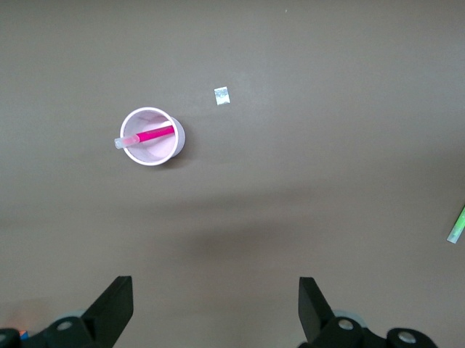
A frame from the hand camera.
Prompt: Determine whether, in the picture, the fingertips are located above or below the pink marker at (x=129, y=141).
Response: Below.

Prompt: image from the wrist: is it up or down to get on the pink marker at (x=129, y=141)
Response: Up.

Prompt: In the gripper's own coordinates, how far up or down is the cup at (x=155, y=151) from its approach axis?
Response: Up: 7.7cm.

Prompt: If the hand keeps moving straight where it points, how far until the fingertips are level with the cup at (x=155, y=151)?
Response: 36.6cm.

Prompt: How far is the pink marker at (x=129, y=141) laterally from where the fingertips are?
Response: Left: 15.1cm.

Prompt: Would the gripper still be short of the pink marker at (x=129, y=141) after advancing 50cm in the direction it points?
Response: No.

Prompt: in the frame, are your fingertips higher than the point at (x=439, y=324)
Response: Yes.

